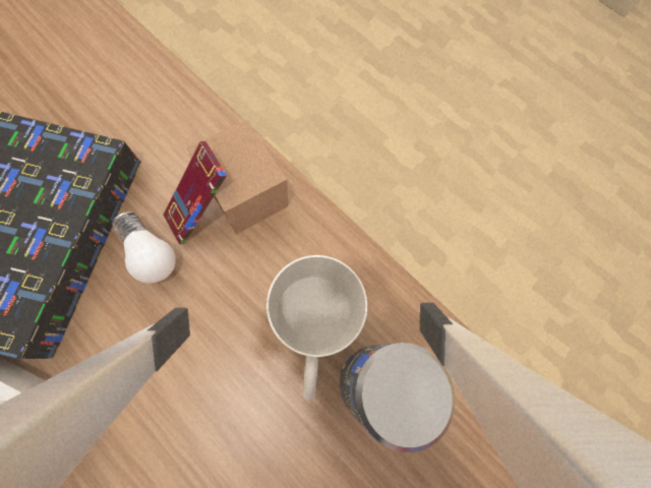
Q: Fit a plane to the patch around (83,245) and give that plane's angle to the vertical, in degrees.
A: 0
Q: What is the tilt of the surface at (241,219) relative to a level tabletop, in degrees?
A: 90
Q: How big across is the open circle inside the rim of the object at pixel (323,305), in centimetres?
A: 8
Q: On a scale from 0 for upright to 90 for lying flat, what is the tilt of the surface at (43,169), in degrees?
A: 90
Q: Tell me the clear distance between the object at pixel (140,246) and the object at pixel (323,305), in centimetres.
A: 11
